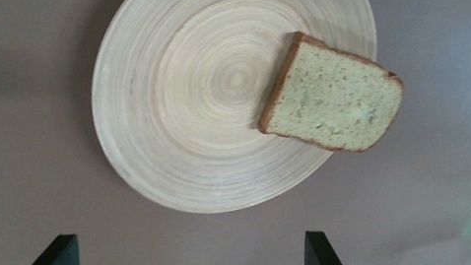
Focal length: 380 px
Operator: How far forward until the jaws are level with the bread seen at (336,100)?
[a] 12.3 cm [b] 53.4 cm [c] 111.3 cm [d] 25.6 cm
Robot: d
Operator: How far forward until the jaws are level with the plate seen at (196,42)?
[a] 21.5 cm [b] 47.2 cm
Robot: a
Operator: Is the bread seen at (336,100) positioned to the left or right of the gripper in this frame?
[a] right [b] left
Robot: a
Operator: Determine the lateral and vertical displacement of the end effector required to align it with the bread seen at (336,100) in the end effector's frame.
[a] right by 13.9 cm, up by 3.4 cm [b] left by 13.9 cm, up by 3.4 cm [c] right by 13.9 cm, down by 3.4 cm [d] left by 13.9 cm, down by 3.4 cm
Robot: a
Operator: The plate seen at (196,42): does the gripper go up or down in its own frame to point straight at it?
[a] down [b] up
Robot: b
